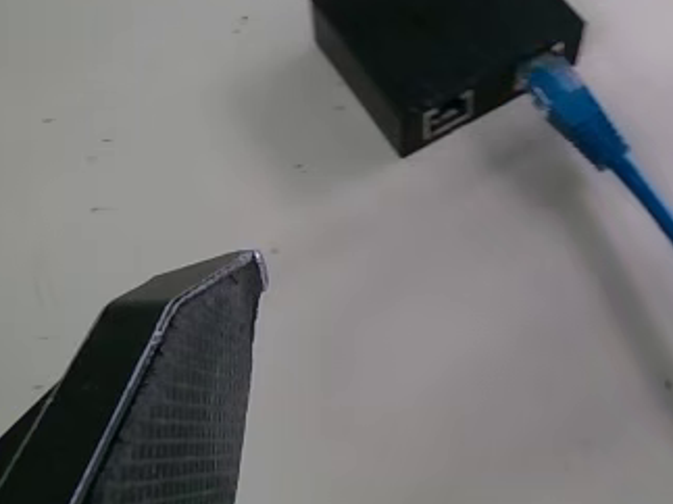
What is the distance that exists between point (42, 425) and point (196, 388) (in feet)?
0.053

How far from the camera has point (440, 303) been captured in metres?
0.186

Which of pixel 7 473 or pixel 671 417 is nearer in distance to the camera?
pixel 7 473

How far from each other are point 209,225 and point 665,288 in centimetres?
10.7

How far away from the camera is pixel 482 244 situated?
0.631 feet

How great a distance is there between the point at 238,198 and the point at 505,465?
8.8 centimetres

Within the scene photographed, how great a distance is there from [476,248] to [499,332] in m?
0.022

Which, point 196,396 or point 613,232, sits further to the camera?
point 613,232

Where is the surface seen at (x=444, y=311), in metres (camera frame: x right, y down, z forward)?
(0.025, 0.013, 0.185)

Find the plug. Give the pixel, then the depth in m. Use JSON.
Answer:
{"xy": [561, 105], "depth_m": 0.190}

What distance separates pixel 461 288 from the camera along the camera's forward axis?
18.7cm

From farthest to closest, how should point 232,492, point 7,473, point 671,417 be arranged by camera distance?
point 671,417 > point 232,492 > point 7,473

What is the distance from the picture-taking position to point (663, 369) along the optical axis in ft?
0.573

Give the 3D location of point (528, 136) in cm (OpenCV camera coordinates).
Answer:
(4.9, -3.0, 20.5)

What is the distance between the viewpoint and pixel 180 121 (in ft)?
0.697

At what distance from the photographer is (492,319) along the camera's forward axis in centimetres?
18.3

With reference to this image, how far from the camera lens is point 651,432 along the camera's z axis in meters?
0.169

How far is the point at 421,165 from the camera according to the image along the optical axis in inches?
8.01
